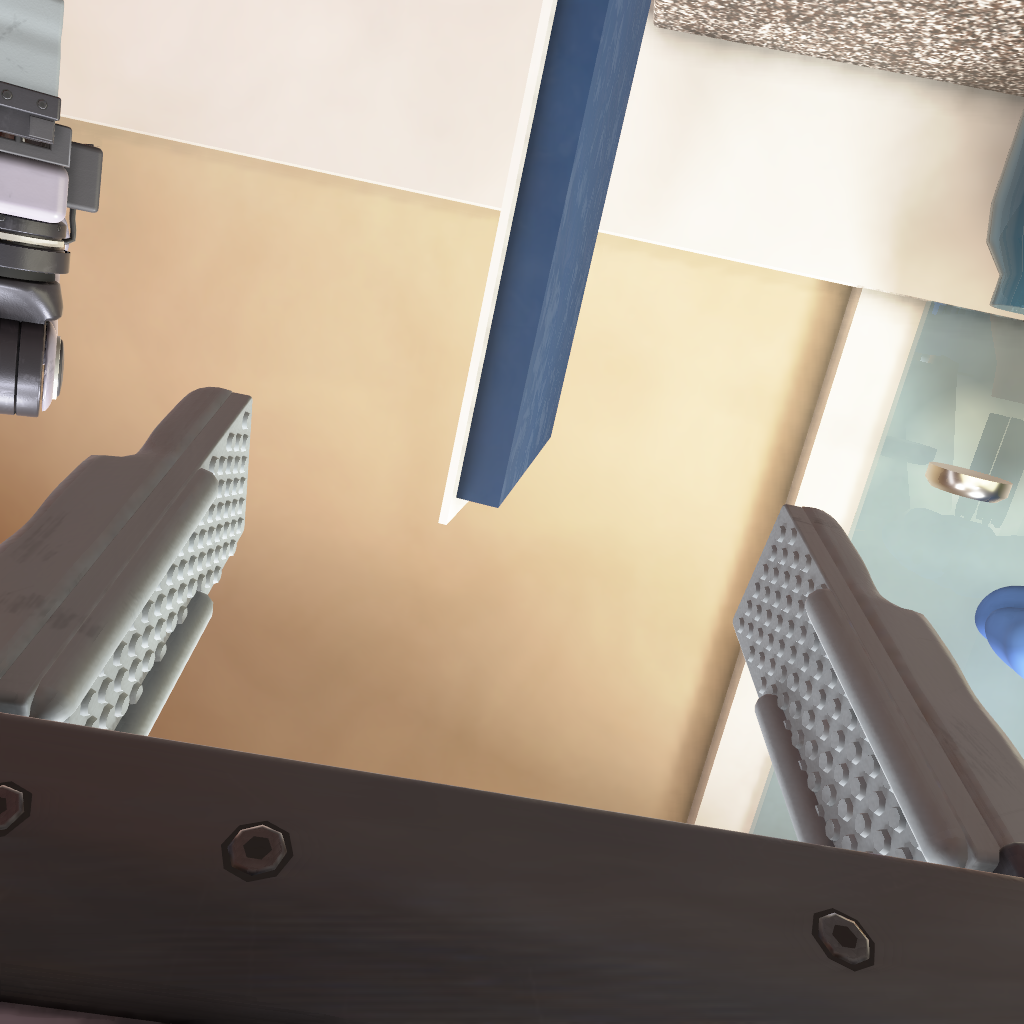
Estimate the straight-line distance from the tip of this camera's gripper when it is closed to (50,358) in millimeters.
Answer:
433

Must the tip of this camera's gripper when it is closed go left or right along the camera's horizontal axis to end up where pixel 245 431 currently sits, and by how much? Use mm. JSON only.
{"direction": "left", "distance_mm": 45}

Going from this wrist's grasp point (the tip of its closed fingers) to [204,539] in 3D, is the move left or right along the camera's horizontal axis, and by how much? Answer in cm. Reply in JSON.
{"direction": "left", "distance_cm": 4.6}

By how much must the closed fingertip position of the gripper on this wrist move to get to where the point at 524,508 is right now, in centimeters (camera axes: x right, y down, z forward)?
(2.4, -0.7, 141.1)

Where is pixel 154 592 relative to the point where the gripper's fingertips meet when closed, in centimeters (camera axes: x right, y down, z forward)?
(-4.6, 1.0, -4.4)

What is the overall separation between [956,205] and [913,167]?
0.087 metres

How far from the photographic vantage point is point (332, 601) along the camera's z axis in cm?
166.7

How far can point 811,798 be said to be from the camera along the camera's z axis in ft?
0.393

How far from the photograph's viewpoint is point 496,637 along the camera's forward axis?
1632 millimetres

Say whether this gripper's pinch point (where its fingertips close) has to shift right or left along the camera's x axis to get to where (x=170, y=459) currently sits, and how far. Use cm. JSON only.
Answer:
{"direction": "left", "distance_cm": 4.8}

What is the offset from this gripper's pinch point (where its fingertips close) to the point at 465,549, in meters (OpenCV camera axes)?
(-0.089, 0.071, 1.447)

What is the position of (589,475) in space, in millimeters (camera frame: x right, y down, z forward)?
(142, -67, 1532)

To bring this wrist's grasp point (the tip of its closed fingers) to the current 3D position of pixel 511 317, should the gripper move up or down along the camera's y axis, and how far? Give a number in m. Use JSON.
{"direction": "up", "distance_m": 0.160}

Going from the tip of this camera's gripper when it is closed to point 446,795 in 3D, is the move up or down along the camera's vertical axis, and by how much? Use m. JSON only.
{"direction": "down", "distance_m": 0.021}

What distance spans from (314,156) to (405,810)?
148.4cm

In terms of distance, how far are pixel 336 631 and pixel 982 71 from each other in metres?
1.417

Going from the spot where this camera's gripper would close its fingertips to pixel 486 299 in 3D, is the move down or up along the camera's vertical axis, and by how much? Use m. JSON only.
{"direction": "up", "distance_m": 0.169}

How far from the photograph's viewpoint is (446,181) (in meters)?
1.356

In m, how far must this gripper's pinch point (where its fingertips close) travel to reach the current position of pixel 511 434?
0.553

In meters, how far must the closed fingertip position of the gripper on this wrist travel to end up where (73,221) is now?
0.456
